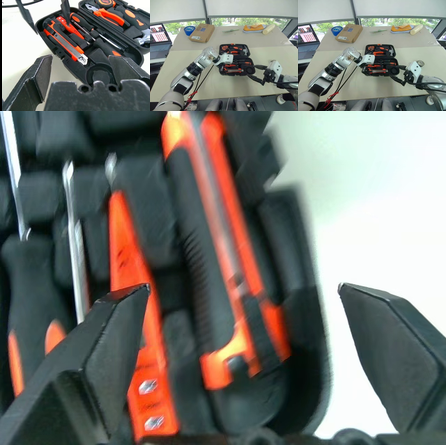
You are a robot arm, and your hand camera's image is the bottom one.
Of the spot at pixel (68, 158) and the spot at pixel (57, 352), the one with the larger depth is the spot at pixel (68, 158).
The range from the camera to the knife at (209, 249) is 4.5 inches.
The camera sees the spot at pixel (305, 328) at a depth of 4.5 inches.
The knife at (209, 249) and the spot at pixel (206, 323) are 1.2 inches apart.
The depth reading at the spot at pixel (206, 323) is 4.3 inches.
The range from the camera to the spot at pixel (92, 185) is 4.6 inches.
